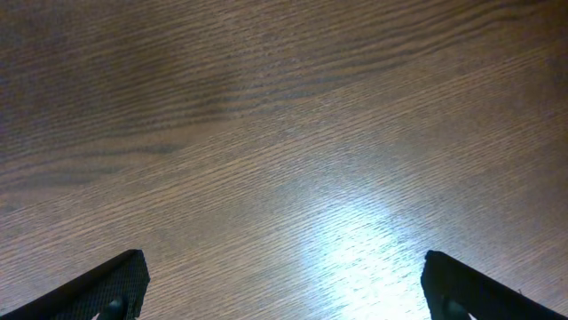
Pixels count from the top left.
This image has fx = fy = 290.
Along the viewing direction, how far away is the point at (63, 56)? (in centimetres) 16.3 centimetres
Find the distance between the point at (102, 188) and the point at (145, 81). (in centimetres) 7.0 centimetres
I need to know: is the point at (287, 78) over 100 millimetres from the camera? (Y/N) Y
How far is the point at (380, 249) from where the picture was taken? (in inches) 8.4 inches
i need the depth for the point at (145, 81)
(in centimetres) 17.2 centimetres
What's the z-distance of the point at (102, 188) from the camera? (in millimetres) 173 millimetres
